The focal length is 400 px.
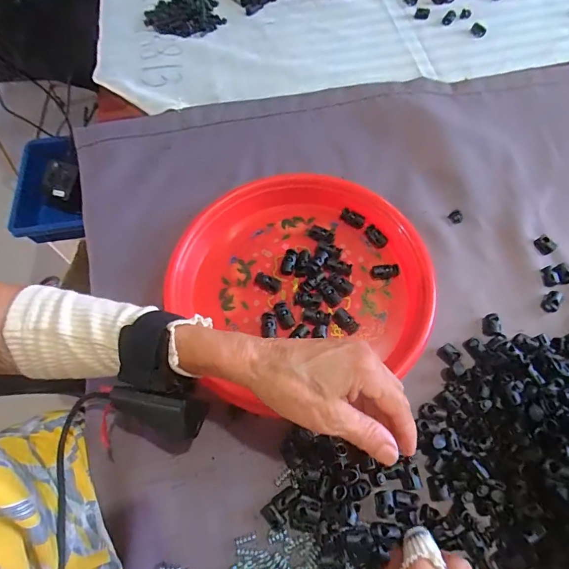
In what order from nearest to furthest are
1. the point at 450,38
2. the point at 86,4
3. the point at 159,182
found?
the point at 159,182 < the point at 450,38 < the point at 86,4

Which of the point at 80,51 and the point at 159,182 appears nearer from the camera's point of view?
the point at 159,182

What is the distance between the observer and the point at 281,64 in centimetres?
56.5

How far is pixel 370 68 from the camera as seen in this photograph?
565 mm

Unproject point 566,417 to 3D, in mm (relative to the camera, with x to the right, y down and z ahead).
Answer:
(226, 107, 310)

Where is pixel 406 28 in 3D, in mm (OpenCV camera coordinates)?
(178, -371, 592)

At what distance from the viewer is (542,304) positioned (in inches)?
15.28

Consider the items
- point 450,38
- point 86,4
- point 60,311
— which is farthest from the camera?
point 86,4

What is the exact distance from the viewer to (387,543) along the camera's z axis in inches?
11.69

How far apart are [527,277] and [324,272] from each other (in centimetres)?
20.8

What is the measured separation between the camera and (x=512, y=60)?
0.554 metres

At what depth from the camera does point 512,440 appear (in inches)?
12.67

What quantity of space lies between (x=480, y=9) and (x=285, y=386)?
65.8cm

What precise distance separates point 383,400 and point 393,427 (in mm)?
24

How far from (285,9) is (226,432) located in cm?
62.3

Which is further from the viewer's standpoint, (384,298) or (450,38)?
(450,38)

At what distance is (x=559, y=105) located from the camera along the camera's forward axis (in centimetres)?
50.0

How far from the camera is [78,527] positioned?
0.294 metres

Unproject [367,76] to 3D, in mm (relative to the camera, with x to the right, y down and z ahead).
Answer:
(115, -285, 559)

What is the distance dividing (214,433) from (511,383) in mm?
261

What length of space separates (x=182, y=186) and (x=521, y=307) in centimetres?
40.1

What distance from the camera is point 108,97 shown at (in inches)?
22.29
